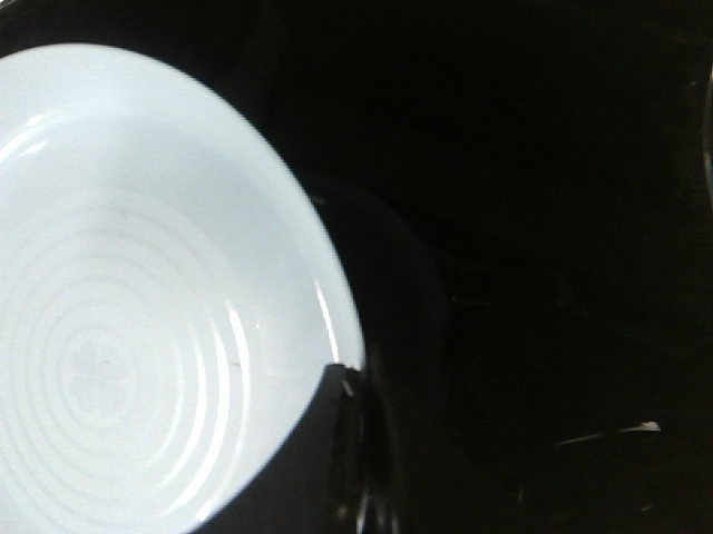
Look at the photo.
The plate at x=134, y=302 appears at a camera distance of 16 centimeters.
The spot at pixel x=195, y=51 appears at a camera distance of 22 centimeters.
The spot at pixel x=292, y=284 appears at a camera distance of 15 centimeters.
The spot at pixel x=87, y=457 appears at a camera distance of 16 centimeters.
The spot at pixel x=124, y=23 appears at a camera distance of 23 centimeters.
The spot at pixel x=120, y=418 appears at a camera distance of 15 centimeters.
